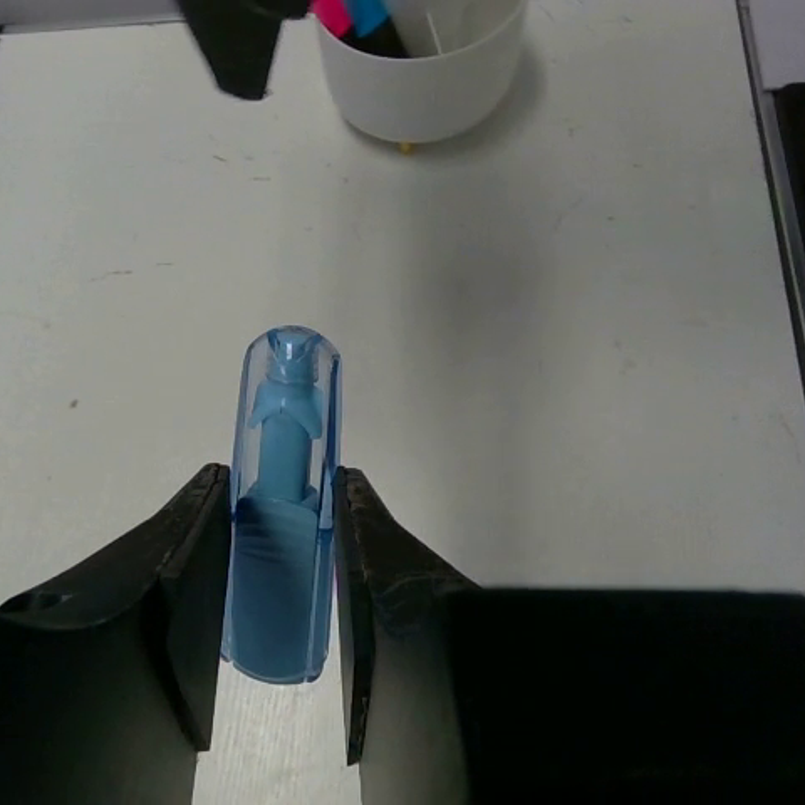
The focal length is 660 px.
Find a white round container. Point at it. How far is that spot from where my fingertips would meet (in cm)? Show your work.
Where the fingertips would meet: pixel (283, 483), depth ≈ 14.9 cm
White round container: pixel (426, 99), depth ≈ 45.5 cm
Ahead = object depth - fingertip depth = 45.5 - 14.9 = 30.6 cm
Right of the fingertips ≈ 8.8 cm
Down from the fingertips ≈ -23.1 cm
Distance = sqrt(ahead^2 + right^2 + down^2) = sqrt(30.6^2 + 8.8^2 + (-23.1)^2) = 39.3 cm
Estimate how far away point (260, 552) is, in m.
0.149
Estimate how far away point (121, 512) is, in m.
0.439
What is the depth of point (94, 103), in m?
0.591
